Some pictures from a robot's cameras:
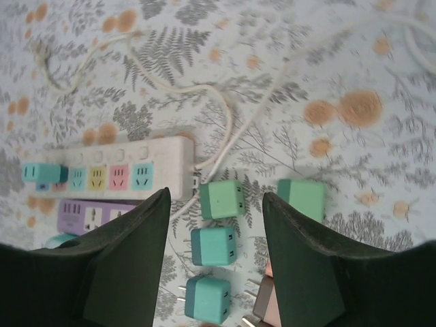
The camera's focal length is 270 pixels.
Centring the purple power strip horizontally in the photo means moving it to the right.
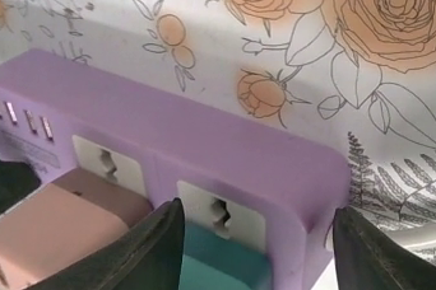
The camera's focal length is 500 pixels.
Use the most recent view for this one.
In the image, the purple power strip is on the right.
